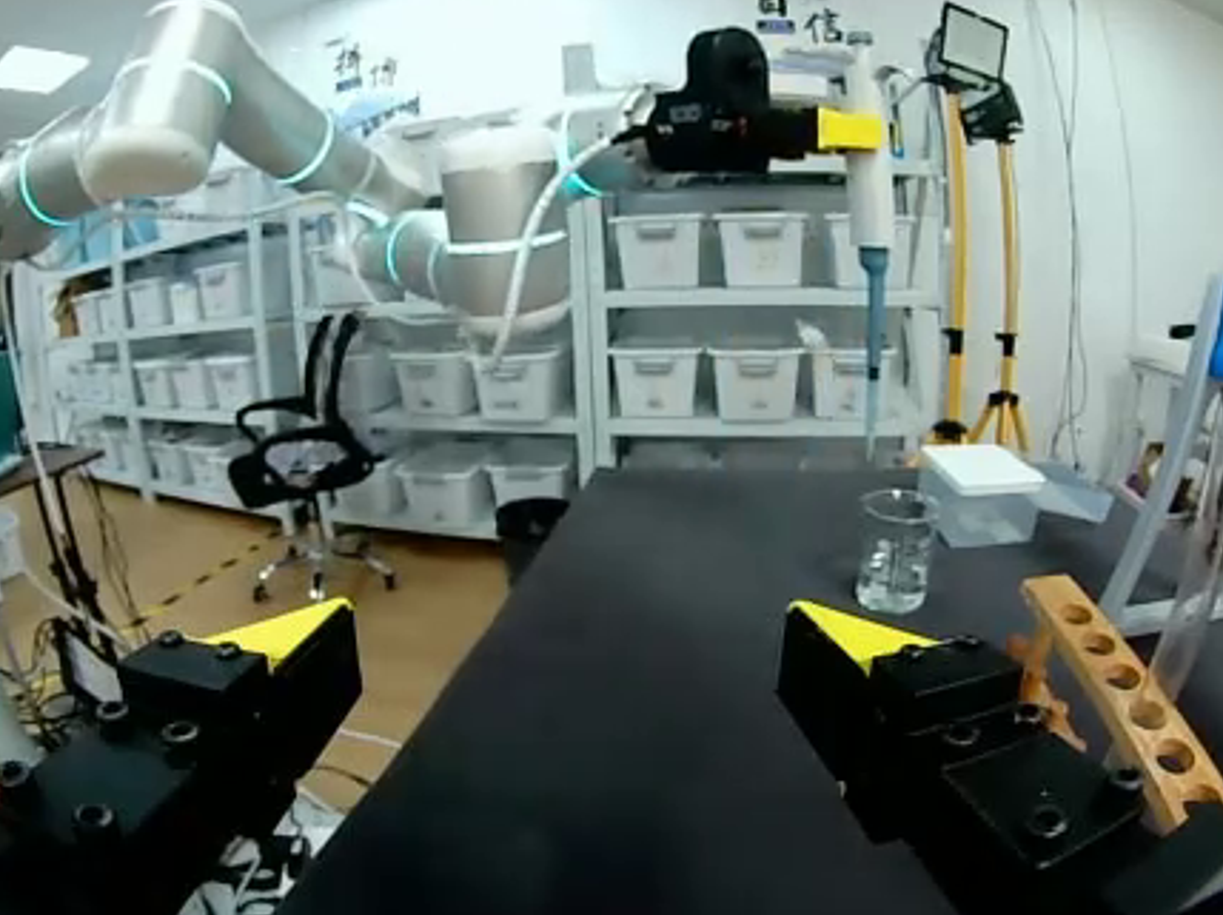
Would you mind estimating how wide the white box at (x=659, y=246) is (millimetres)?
Something like 259 mm.
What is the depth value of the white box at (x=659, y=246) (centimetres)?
Roughly 182.2 cm.
